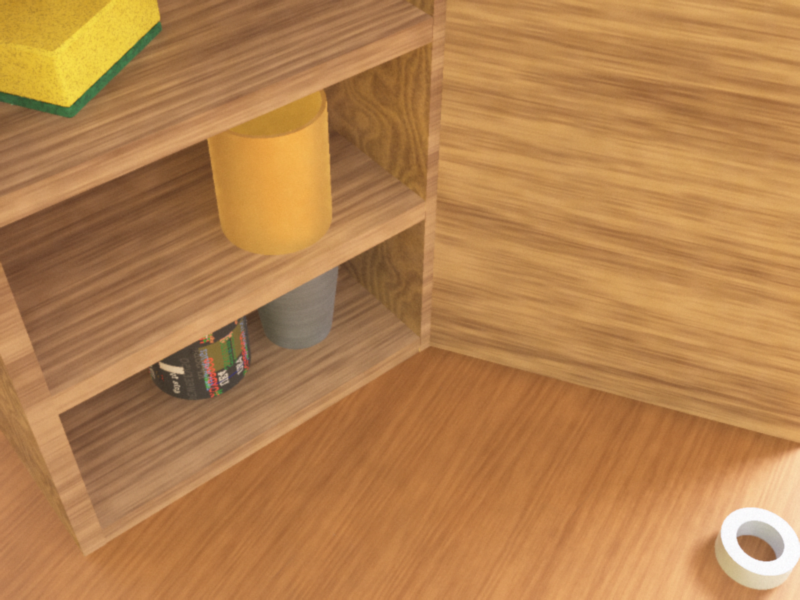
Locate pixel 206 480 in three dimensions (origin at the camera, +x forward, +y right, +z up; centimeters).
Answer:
(71.2, -13.9, -13.0)

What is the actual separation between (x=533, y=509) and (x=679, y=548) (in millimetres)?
102

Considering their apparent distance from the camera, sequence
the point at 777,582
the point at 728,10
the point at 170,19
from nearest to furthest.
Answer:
the point at 728,10 < the point at 170,19 < the point at 777,582

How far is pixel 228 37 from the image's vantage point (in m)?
0.570

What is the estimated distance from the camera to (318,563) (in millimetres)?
668

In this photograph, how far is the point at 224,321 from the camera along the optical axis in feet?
2.048

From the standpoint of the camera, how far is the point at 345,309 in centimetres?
81.2

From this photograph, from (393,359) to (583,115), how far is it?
10.44 inches

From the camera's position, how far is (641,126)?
1.969 ft

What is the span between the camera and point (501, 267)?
2.356 ft

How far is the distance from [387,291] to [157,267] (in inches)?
8.55

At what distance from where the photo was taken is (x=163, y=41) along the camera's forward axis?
1.858 ft

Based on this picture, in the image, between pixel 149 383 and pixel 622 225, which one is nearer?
pixel 622 225

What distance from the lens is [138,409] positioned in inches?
29.01

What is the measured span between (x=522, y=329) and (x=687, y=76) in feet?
0.822

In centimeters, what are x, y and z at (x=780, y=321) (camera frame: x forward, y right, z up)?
(66.7, 25.6, -1.4)

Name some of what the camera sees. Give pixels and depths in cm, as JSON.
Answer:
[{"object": "mug", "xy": [275, 178], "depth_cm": 60.5}]

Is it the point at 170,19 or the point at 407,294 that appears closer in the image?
the point at 170,19
